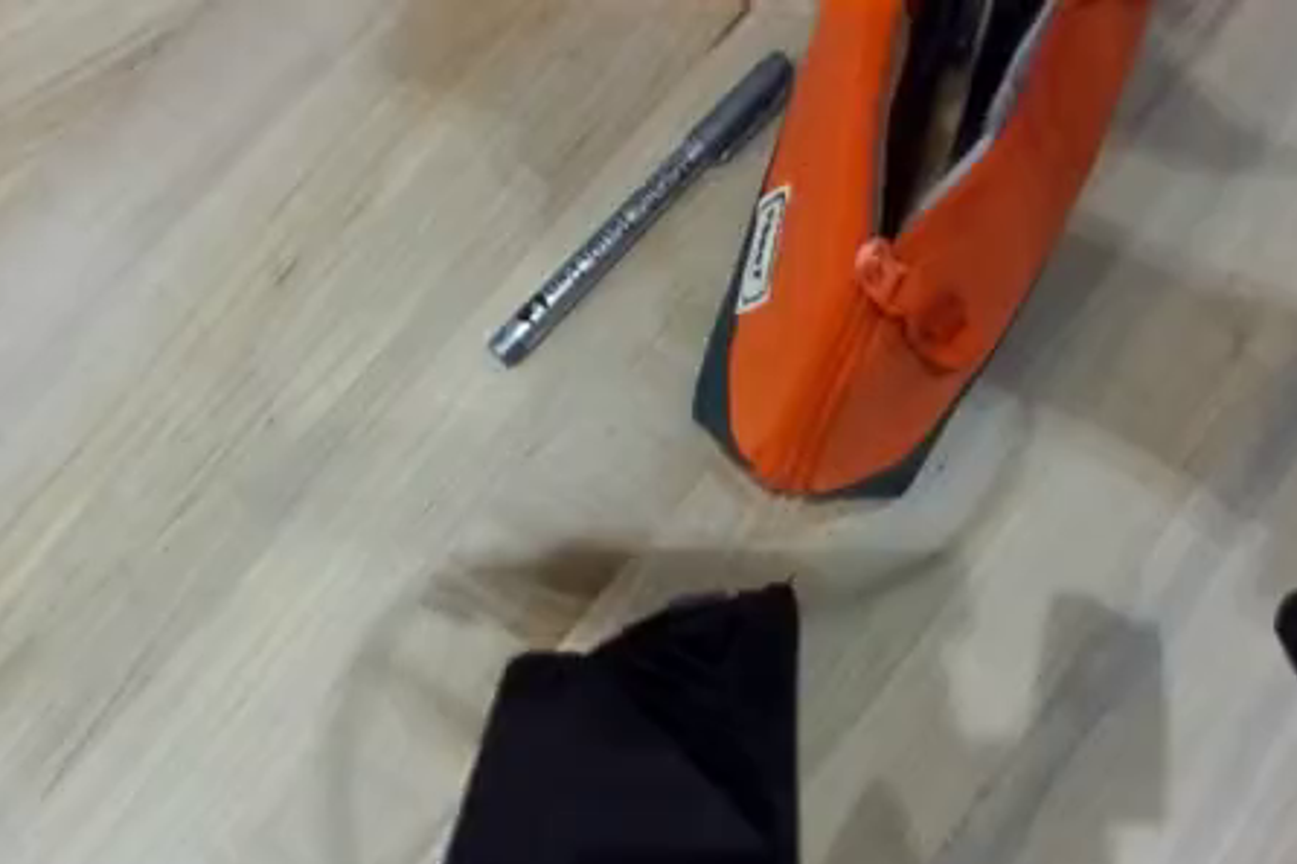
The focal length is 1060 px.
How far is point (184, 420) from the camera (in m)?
0.337
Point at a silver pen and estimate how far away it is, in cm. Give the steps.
Pixel: (745, 106)
Edges: (495, 359), (789, 65)
Apparent size = √((789 - 495)² + (359 - 65)²) = 416 px
Physical size ≈ 14.4 cm
Distance from the camera = focal length × physical size / apparent size = 1060 × 14.4 / 416 = 36.7 cm
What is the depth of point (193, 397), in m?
0.338
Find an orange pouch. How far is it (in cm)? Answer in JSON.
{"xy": [876, 295], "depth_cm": 26.7}
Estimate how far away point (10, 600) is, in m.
0.325
